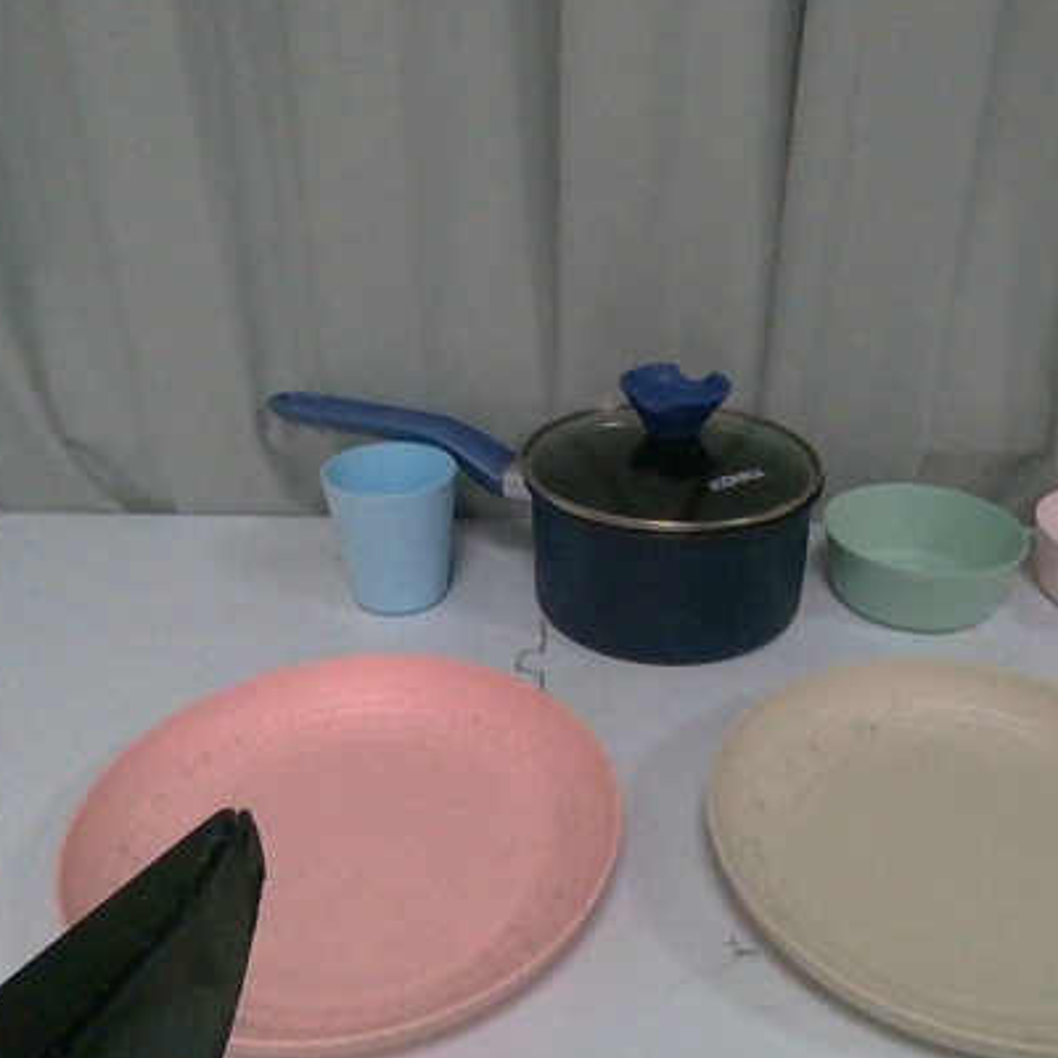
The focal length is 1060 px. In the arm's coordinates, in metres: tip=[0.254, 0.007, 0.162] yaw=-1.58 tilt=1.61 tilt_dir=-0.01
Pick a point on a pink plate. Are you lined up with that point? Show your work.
Pink plate: at (350, 834)
Going straight down, the gripper lands: below the picture
Gap right in the picture ≈ -0.102 m
Gap up in the picture ≈ 0.281 m
Picture right, in the arm's axes = (cos(yaw), sin(yaw)) = (cos(-1.58), sin(-1.58)) = (-0.009, -1.000)
Picture up, in the arm's axes = (-sin(yaw), cos(yaw)) = (1.000, -0.009)
Move = gap right × picture right + gap up × picture up = -0.102 × (-0.009, -1.000) + 0.281 × (1.000, -0.009) = (0.282, 0.099) m
New position = tip + move = (0.254, 0.007) + (0.282, 0.099) = (0.536, 0.106) m
Length of the move = √(0.282² + 0.099²) = 0.299 m
Lined up (within 0.02 m)? 0.299 ≥ 0.02, so no
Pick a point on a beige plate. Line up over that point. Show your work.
Beige plate: at (972, 850)
Going straight down, the gripper lands: below the picture
Gap right in the picture ≈ 0.166 m
Gap up in the picture ≈ 0.267 m
Picture right, in the arm's axes = (cos(yaw), sin(yaw)) = (cos(-1.58), sin(-1.58)) = (-0.009, -1.000)
Picture up, in the arm's axes = (-sin(yaw), cos(yaw)) = (1.000, -0.009)
Move = gap right × picture right + gap up × picture up = 0.166 × (-0.009, -1.000) + 0.267 × (1.000, -0.009) = (0.266, -0.168) m
New position = tip + move = (0.254, 0.007) + (0.266, -0.168) = (0.520, -0.161) m
Length of the move = √(0.266² + (-0.168)²) = 0.315 m
Lined up before the move (within 0.02 m)? 0.315 ≥ 0.02, so no
